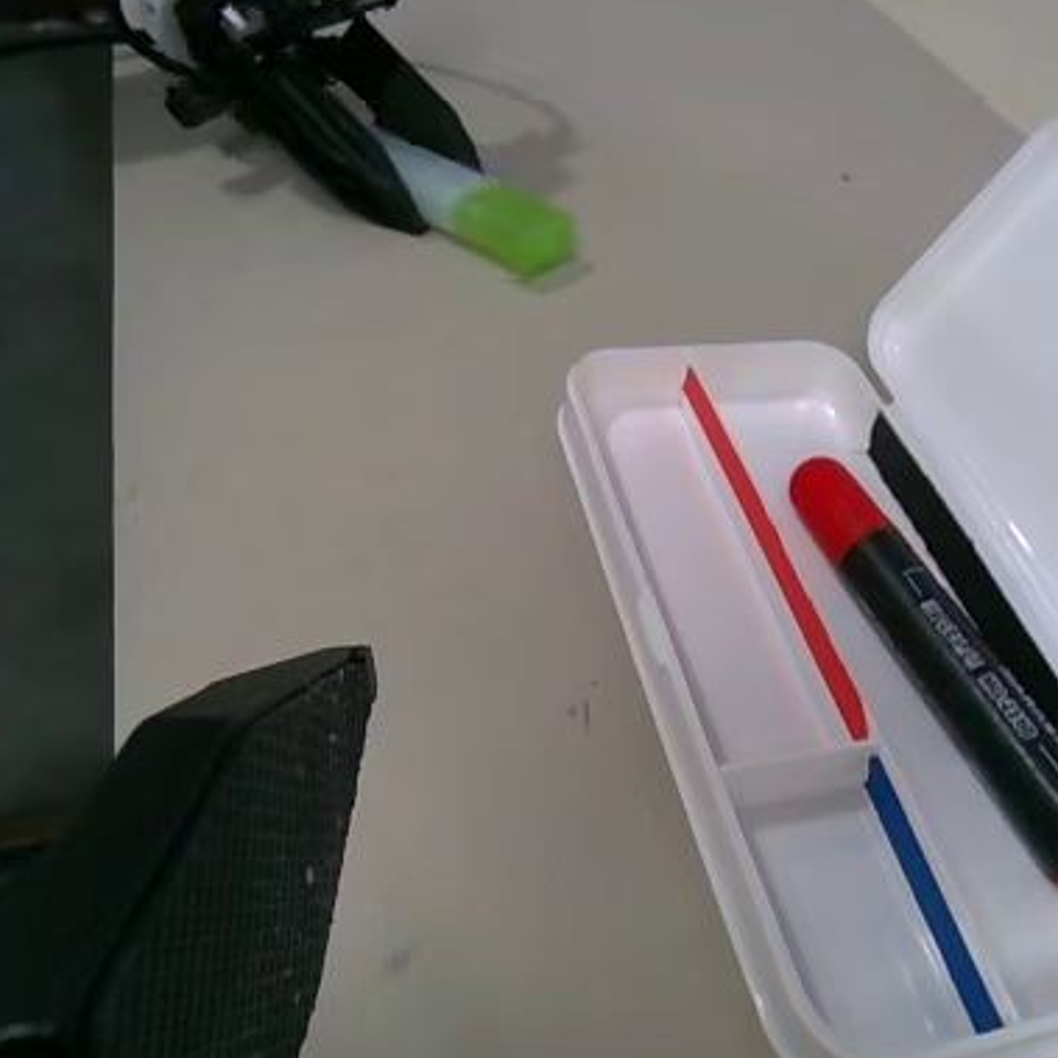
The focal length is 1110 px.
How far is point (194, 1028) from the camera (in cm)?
6.4
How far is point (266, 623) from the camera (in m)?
0.245
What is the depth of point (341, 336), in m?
0.320
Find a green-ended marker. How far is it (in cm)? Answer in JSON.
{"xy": [484, 213], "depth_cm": 35.1}
